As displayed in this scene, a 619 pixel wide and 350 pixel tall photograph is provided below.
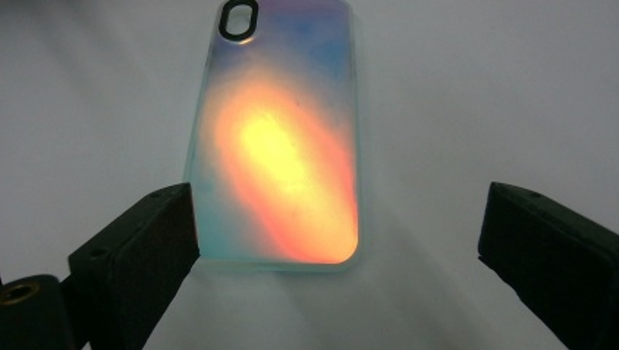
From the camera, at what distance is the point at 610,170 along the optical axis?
0.15m

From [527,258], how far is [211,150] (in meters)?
0.12

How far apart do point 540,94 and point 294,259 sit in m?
0.15

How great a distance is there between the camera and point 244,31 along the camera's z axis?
17.5cm

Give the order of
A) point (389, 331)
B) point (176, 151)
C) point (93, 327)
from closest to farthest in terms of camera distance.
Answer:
1. point (93, 327)
2. point (389, 331)
3. point (176, 151)

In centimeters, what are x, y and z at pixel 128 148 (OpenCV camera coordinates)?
(-8.6, -1.2, 15.0)

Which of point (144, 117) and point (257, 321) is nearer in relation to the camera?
point (257, 321)

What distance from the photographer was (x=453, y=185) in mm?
142

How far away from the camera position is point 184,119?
155mm

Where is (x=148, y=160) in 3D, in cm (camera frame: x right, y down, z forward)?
(-7.4, -0.7, 14.7)

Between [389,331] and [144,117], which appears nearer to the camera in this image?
[389,331]

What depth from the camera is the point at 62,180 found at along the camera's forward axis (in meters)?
0.14

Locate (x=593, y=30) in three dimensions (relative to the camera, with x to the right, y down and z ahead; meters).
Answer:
(0.163, -0.083, 0.182)

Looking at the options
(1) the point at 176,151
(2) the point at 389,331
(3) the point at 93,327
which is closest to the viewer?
(3) the point at 93,327

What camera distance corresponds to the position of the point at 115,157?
0.485ft

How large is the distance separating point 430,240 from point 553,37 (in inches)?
5.75

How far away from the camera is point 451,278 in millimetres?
126

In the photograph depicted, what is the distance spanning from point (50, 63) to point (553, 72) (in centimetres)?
26.9

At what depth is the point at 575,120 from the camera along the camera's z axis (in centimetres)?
15.7

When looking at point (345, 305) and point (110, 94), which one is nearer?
point (345, 305)

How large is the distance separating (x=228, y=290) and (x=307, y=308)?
31 mm

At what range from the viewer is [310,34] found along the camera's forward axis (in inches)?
6.87
